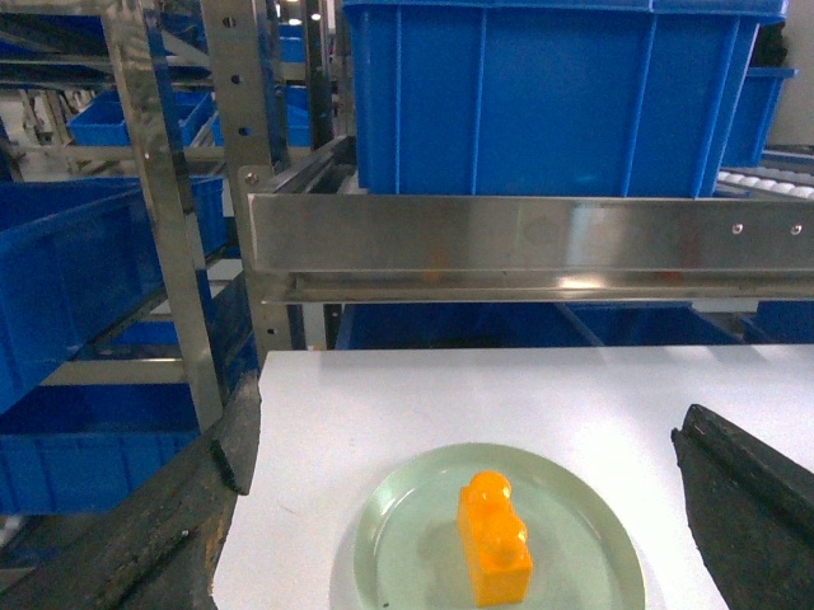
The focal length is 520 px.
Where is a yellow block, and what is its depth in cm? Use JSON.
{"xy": [495, 540], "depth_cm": 29.9}
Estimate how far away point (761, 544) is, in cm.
8.1
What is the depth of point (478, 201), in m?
0.440
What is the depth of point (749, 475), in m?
0.082
